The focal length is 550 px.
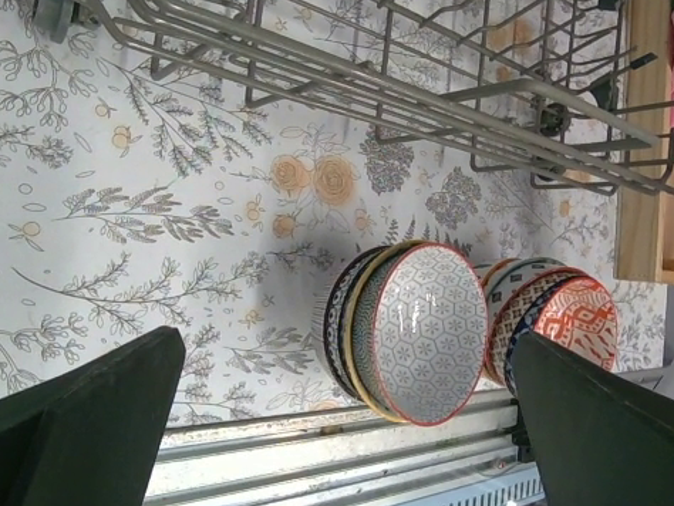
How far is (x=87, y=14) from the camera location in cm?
32.6

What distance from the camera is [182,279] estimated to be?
37.1cm

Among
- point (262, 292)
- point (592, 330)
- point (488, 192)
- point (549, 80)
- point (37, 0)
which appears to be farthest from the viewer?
point (549, 80)

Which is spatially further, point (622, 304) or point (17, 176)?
point (622, 304)

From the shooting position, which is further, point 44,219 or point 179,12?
point 44,219

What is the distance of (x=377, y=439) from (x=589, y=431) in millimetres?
415

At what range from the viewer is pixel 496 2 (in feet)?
1.786

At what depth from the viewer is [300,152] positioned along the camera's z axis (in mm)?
420

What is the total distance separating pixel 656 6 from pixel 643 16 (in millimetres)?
17

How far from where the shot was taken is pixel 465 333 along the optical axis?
39.5 centimetres

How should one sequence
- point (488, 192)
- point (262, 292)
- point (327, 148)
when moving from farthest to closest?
point (488, 192)
point (327, 148)
point (262, 292)

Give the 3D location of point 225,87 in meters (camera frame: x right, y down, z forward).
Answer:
(-0.077, -0.114, 0.383)

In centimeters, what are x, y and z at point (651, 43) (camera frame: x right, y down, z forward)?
(39.4, -26.3, 66.8)

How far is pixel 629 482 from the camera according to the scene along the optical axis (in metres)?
0.067

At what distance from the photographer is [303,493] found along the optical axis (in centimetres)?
43.0

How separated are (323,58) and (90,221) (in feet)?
0.605

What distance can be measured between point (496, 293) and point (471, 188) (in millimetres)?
129

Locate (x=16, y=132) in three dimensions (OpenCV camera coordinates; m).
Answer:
(-0.179, -0.067, 0.312)

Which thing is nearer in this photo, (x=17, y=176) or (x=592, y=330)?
(x=17, y=176)

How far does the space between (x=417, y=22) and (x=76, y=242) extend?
327 millimetres

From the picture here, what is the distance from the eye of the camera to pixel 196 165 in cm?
37.3

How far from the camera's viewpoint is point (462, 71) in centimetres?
51.4

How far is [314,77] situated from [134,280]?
0.179m
